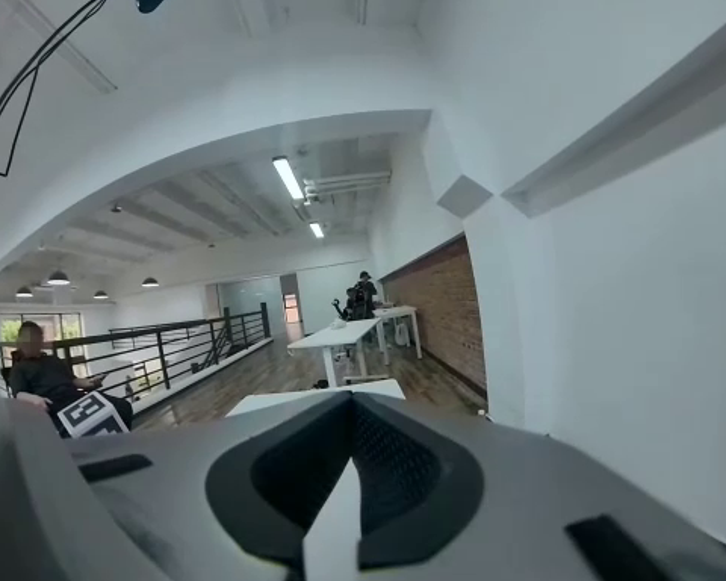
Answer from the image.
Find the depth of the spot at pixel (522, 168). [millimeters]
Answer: 853 millimeters
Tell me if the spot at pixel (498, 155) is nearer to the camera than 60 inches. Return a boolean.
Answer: true
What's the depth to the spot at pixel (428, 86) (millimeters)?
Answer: 1099 millimeters
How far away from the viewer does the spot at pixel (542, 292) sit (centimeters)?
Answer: 106.5 centimeters
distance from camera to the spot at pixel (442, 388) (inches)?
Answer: 81.0 inches
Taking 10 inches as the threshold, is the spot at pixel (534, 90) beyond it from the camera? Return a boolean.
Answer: true
